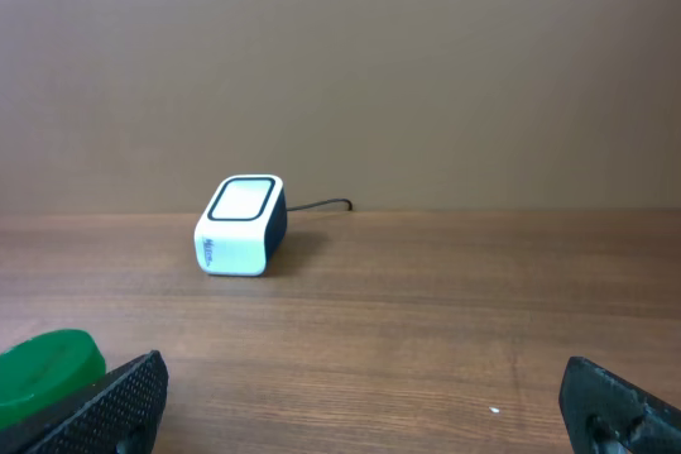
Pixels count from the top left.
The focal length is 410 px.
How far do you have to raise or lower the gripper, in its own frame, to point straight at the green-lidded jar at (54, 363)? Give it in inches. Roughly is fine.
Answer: Down 4 in.
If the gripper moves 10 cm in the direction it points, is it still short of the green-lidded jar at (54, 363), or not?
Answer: Yes.
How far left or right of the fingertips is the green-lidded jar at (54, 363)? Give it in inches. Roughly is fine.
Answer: Left 8 in.
